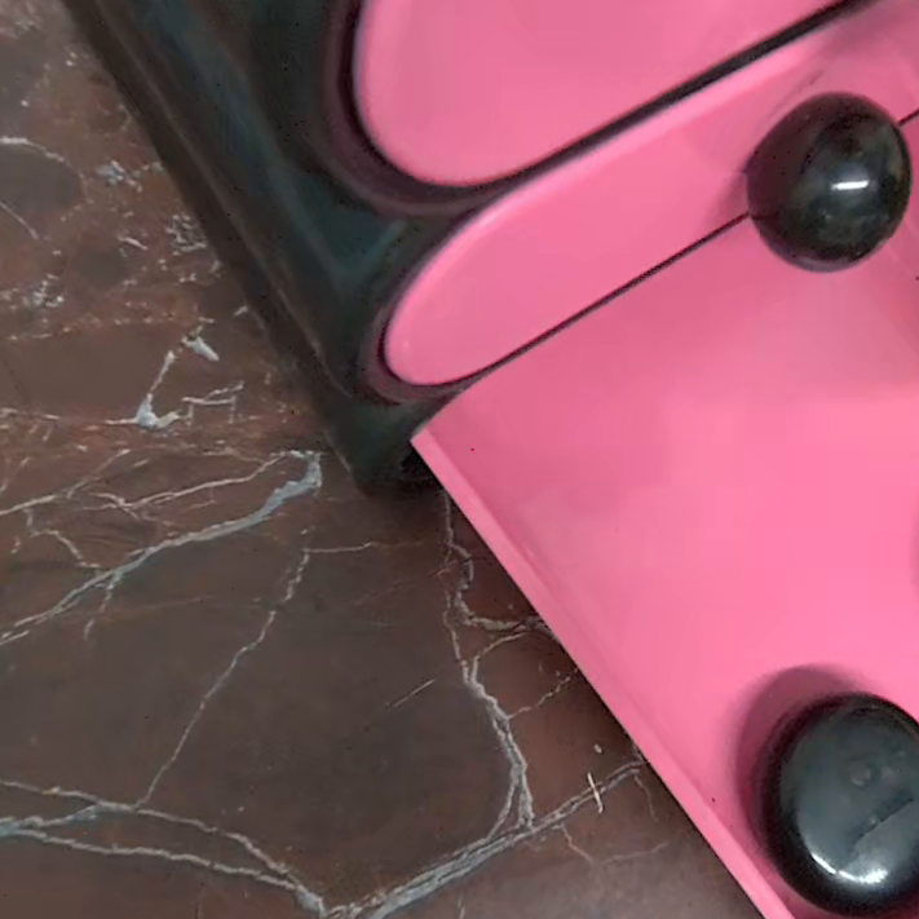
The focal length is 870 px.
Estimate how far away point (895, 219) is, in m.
0.164
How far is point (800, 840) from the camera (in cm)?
20.1
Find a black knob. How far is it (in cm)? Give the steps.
Pixel: (833, 175)
Endpoints: (785, 120), (879, 245)
Size in pixels = √((879 − 785)² + (245 − 120)²) = 156 px
Physical size ≈ 2.8 cm
Distance = focal length × physical size / size in pixels = 870 × 2.8 / 156 = 15.6 cm
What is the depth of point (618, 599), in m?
0.227
